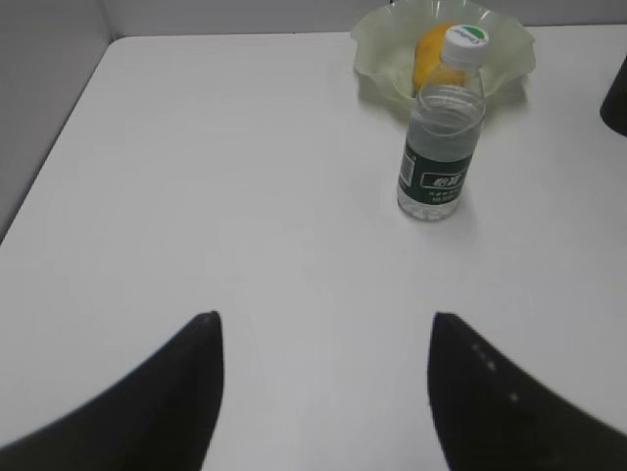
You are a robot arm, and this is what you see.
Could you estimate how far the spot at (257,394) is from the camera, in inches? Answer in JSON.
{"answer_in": 13.5}
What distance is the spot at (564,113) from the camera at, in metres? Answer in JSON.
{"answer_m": 0.551}
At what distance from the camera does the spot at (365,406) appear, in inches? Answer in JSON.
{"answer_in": 13.2}
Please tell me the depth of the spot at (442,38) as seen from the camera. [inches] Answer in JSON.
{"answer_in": 21.7}
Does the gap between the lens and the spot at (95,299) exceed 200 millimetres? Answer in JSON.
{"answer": true}
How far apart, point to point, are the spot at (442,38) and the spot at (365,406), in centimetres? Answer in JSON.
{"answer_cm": 41.2}
